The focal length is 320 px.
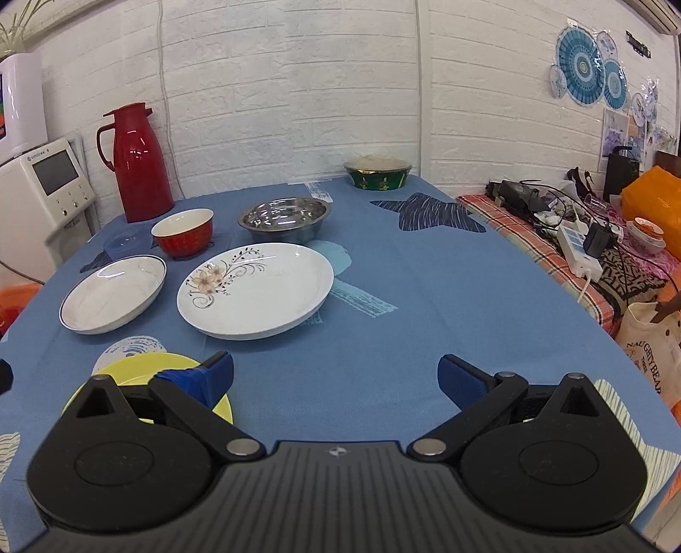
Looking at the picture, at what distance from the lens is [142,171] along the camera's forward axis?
61.6 cm

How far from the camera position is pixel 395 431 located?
0.212 m

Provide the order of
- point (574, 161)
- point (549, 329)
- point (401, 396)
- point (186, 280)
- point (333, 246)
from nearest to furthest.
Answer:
point (401, 396)
point (549, 329)
point (186, 280)
point (333, 246)
point (574, 161)

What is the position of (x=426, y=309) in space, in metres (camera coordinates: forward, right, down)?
(0.333, 0.092, 0.034)

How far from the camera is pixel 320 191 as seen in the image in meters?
0.720

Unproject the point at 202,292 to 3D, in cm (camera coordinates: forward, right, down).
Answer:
(35.4, -16.4, 1.8)

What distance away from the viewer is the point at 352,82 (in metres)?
0.693

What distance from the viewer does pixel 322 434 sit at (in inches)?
8.43

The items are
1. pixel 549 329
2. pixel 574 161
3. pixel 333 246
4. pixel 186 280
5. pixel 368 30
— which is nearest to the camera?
pixel 549 329

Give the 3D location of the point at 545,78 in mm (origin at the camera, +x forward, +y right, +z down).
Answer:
(711, 665, -648)

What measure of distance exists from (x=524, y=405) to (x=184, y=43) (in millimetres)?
903

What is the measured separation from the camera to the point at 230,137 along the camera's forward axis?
717mm

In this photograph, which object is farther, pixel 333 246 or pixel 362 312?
pixel 333 246

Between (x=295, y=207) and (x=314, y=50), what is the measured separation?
1.502ft

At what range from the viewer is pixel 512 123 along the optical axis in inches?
31.21

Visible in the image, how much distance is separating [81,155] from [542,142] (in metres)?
1.430

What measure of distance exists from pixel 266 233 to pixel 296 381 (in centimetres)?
23.0

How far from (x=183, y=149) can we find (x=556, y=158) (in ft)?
3.884

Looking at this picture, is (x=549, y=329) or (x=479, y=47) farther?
(x=479, y=47)

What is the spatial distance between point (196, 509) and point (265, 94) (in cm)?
82.3

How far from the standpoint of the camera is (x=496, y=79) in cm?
71.4

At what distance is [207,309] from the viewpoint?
332 mm

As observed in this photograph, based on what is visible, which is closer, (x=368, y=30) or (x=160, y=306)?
(x=160, y=306)
